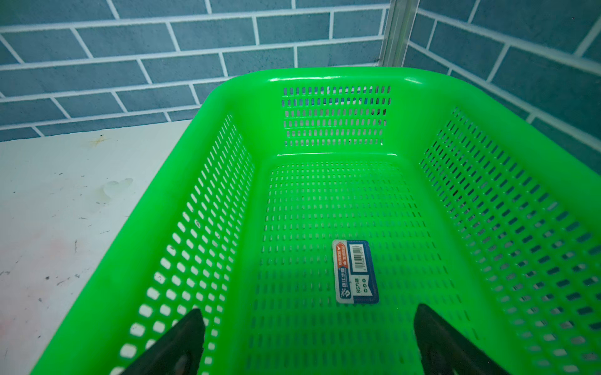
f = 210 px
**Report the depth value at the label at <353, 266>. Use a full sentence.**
The label at <353, 266> sits 0.191 metres from the camera.

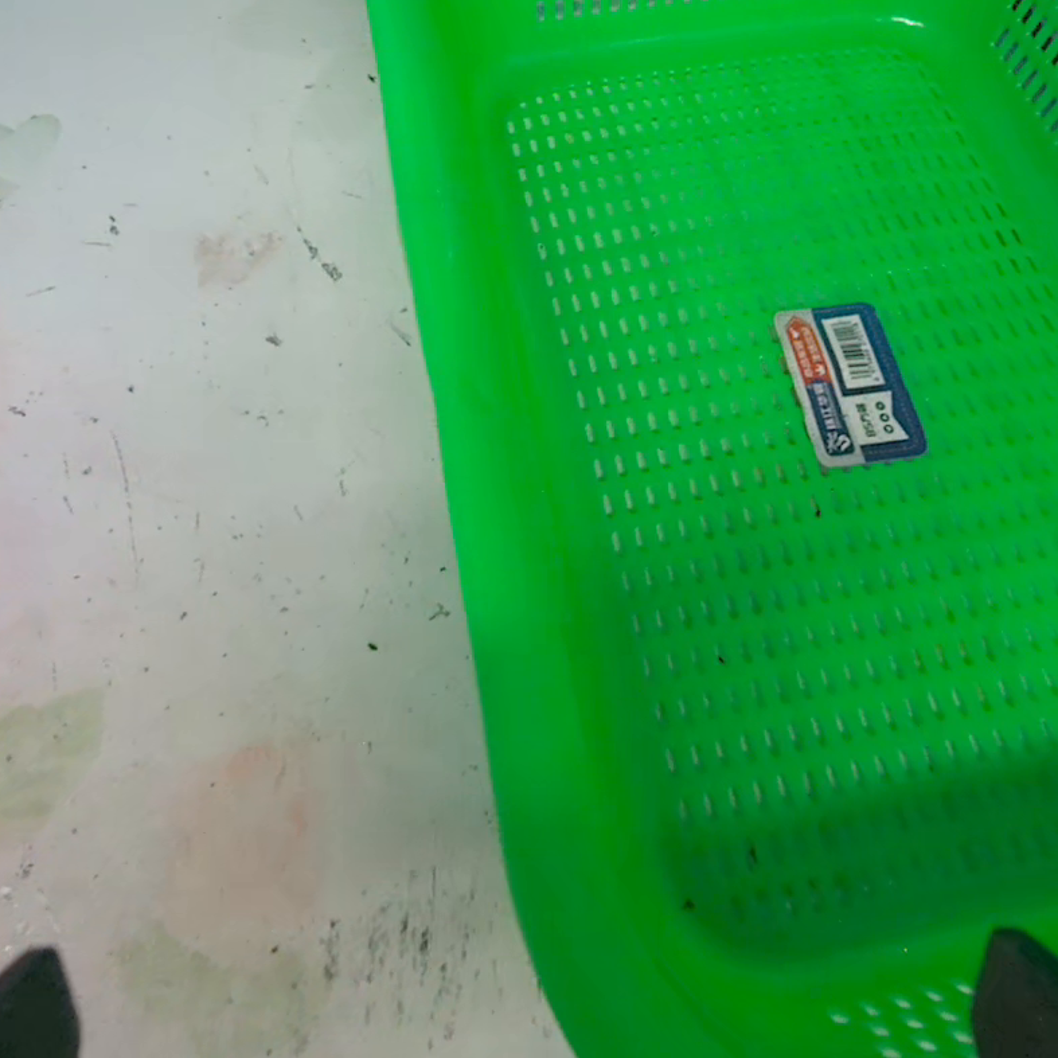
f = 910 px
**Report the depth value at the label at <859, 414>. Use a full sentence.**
The label at <859, 414> sits 0.287 metres from the camera.

